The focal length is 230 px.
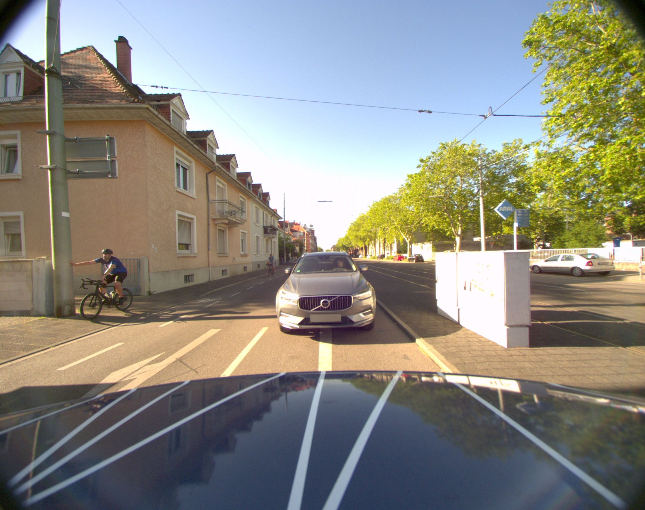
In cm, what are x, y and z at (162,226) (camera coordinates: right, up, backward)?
(-722, 139, -1015)

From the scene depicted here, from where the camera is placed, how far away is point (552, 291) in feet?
27.1

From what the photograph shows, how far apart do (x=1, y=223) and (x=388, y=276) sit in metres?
18.8

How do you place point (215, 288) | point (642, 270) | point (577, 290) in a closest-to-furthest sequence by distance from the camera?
1. point (577, 290)
2. point (215, 288)
3. point (642, 270)

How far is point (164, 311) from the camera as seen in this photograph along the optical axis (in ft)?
24.5

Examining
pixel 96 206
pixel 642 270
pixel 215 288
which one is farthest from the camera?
pixel 642 270

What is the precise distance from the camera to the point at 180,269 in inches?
447

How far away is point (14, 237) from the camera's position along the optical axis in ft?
31.7

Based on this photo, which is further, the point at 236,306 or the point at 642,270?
the point at 642,270

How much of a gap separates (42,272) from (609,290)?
60.1ft

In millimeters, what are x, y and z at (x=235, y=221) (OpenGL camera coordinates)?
(-6169, 2482, -15799)

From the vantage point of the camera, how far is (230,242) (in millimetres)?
17297

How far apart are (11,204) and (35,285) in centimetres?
699

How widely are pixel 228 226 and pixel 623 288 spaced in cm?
2104

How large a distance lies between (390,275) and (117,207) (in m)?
15.2

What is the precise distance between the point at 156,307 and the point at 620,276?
936 inches

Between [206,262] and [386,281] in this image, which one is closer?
[386,281]

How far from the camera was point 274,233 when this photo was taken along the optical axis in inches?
1113

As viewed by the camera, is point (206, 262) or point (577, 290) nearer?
point (577, 290)

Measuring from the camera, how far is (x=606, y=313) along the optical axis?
5.39 meters

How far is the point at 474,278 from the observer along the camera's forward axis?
3.85 meters

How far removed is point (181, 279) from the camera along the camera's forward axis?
444 inches

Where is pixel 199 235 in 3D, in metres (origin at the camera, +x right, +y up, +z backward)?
(-7.17, 1.25, -13.02)
